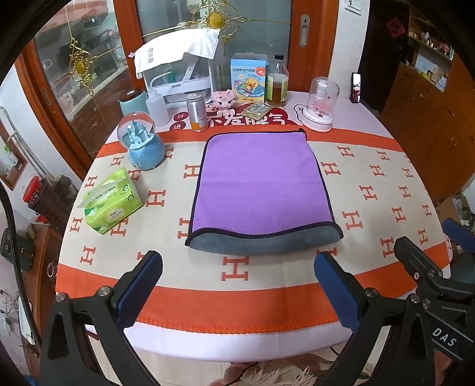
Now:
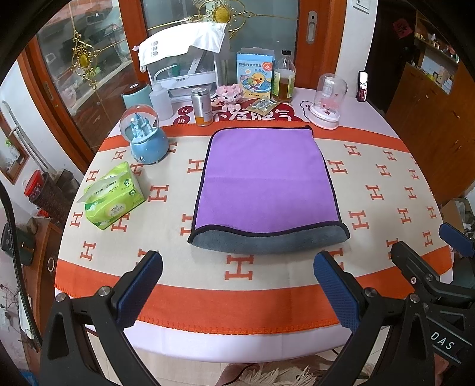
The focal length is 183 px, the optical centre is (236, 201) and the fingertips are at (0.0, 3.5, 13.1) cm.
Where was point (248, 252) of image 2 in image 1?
[244, 253]
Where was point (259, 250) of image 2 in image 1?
[254, 251]
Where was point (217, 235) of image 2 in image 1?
[213, 238]
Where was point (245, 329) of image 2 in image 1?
[243, 328]
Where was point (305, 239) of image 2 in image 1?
[299, 239]
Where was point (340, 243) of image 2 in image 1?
[334, 242]
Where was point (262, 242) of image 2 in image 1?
[257, 243]
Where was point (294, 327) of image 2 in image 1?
[290, 326]
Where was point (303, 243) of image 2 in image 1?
[297, 243]
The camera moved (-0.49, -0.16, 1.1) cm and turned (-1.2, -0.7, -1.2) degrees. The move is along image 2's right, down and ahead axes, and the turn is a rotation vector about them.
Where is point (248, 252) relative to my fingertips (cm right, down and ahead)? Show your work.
Same point in image 1: (244, 253)
Lens distortion: small
Without the rotation = (244, 253) rotated by (1.2, 0.7, 1.2) degrees = (245, 249)
Parallax in x = 245 − 248 = -3 px, too small to triangulate
Depth ≈ 29.6 cm
Right of the camera ≈ 2.1 cm
Down from the camera ≈ 8.5 cm
From the fingertips = (right, down, depth) − fingertips = (2.1, 8.5, 29.6) − (0.0, 3.5, 13.1) = (2.1, 5.0, 16.5) cm
Between the fingers? no
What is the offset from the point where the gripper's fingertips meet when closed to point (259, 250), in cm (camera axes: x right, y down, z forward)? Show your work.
Same point in image 1: (254, 251)
Lens distortion: small
Without the rotation = (254, 251) rotated by (1.2, 0.7, 1.2) degrees = (255, 247)
Parallax in x = 255 − 259 = -4 px, too small to triangulate
Depth ≈ 29.6 cm
Right of the camera ≈ 3.8 cm
Down from the camera ≈ 8.2 cm
From the fingertips = (right, down, depth) − fingertips = (3.8, 8.2, 29.6) − (0.0, 3.5, 13.1) = (3.8, 4.7, 16.5) cm
Between the fingers? no
